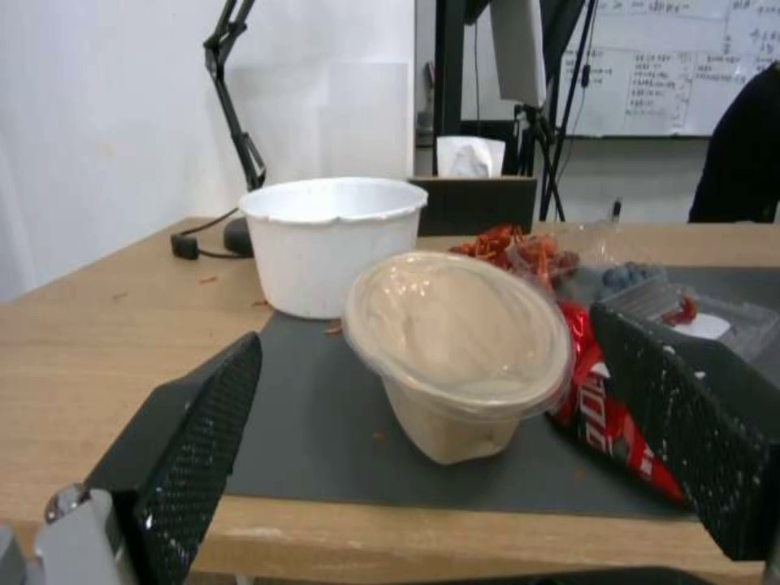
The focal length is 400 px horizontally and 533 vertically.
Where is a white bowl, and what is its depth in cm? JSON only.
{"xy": [318, 230], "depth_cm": 38.6}
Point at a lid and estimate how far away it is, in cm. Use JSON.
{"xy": [464, 331], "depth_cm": 29.9}
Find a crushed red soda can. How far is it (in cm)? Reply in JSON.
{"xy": [589, 413], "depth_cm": 25.4}
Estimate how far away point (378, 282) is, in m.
0.342
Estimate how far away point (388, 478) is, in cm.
24.7
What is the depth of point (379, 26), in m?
0.741
